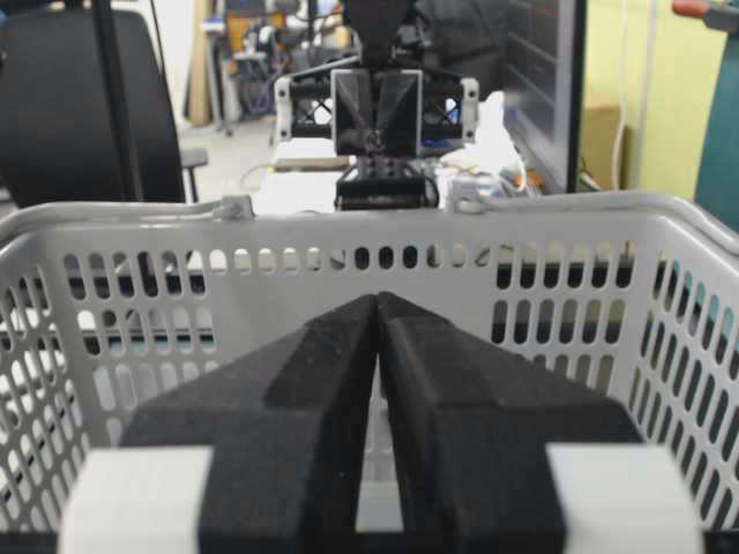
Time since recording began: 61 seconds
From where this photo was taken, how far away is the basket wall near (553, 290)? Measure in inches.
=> 15.6 inches
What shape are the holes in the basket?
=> They are elongated ovals with rounded ends.
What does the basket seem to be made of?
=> It seems to be made of plastic.
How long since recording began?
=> 61 seconds
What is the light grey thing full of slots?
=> It is a basket.
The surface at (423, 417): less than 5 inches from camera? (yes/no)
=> yes
